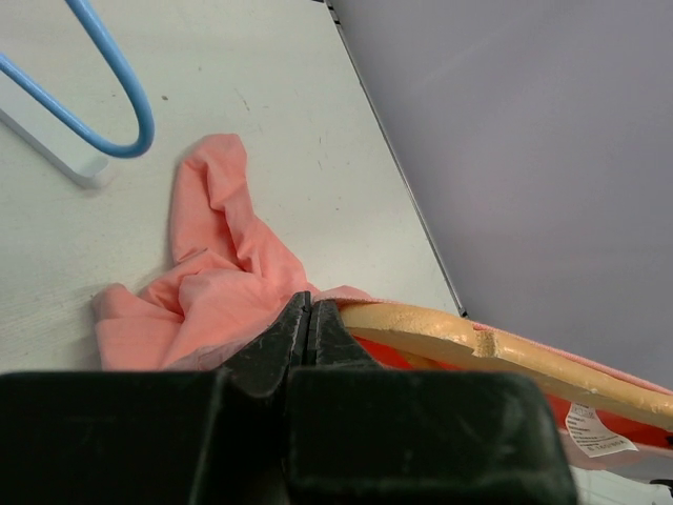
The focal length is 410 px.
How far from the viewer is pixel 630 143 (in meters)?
0.581

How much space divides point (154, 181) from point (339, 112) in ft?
1.162

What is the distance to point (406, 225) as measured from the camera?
713mm

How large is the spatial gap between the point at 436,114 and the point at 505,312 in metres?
0.389

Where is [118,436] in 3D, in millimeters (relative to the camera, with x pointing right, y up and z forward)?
(-16, -14, 31)

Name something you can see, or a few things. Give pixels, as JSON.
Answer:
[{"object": "white label", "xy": [594, 429]}]

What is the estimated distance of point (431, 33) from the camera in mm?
706

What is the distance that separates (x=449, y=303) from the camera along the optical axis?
737mm

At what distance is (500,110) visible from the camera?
0.676 meters

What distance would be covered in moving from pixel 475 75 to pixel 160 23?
0.487 m

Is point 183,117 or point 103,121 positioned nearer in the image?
point 103,121

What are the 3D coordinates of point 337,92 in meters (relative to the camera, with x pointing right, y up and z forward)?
(0.014, 0.274, 0.687)

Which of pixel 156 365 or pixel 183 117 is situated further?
pixel 183 117

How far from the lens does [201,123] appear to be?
0.492 meters

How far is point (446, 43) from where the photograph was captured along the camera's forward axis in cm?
69.6

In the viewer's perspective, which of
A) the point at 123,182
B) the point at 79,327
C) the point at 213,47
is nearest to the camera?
the point at 79,327

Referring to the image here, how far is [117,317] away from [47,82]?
0.241 metres

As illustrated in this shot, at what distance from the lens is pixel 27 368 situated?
32.1 cm
